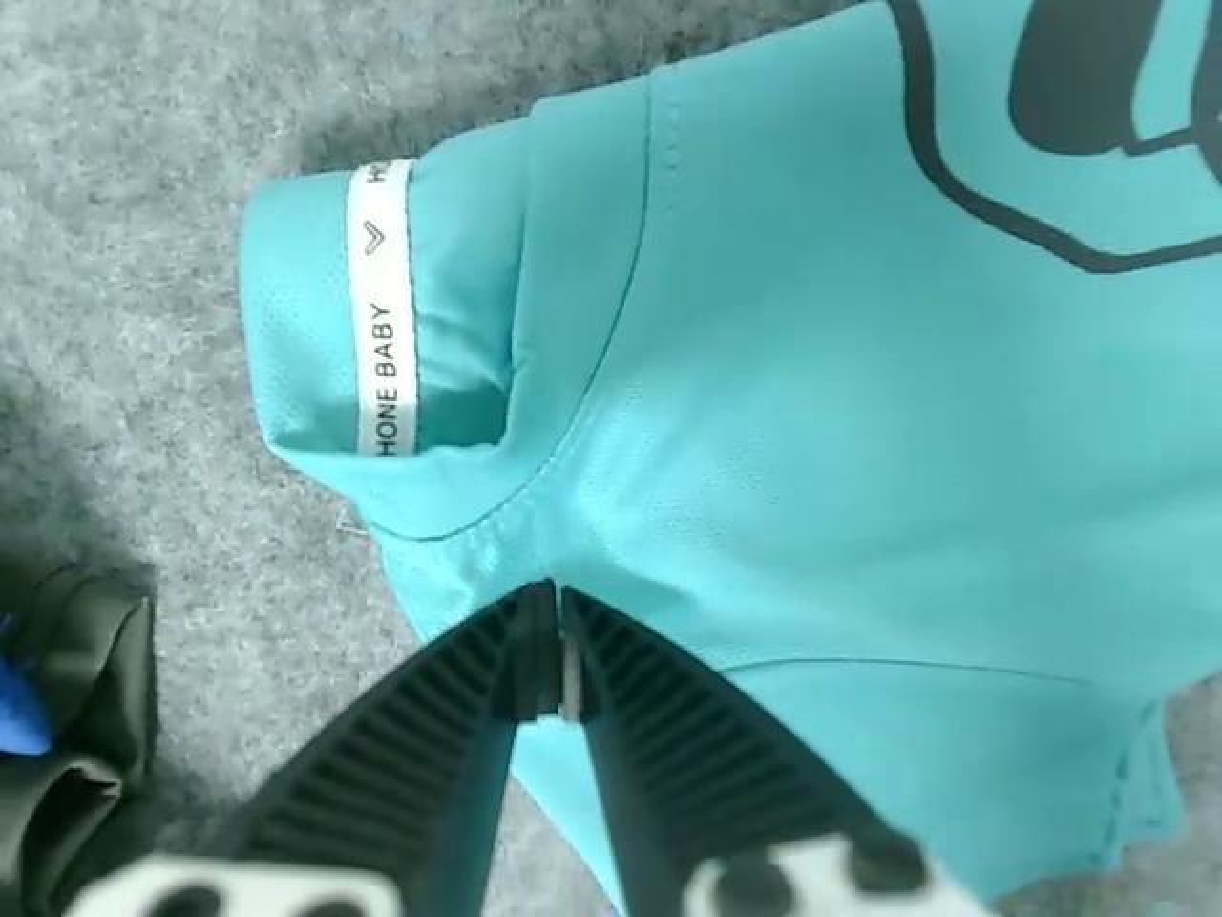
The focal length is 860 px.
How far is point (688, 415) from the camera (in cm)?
15.3
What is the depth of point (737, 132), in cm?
14.0
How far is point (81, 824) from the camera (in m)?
0.184
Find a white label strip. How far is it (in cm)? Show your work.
Pixel: (382, 306)
Edges: (378, 165), (386, 454)
Size in the image = sqrt((386 - 378)^2 + (454 - 165)^2) = 289 px
Real size: about 4.9 cm
Depth = focal length * real size / size in the image = 860 * 4.9 / 289 = 14.6 cm
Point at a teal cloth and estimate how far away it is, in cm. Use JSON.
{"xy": [860, 421], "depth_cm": 15.5}
